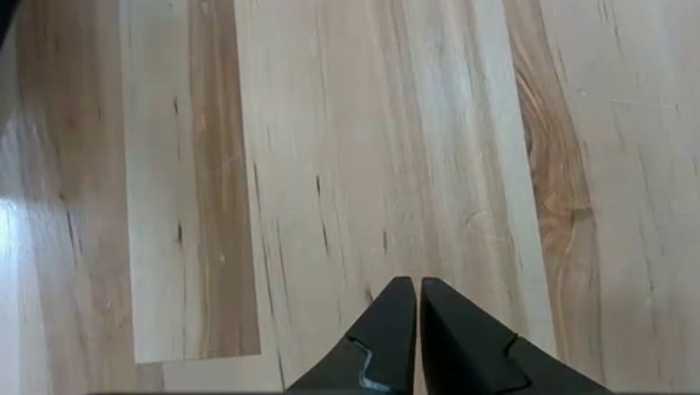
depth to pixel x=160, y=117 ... 0.169 m
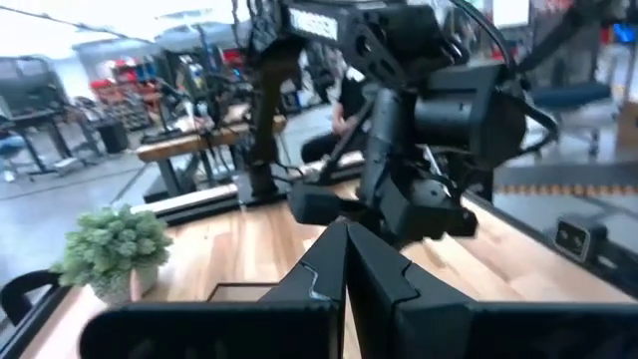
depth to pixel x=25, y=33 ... 3.988 m
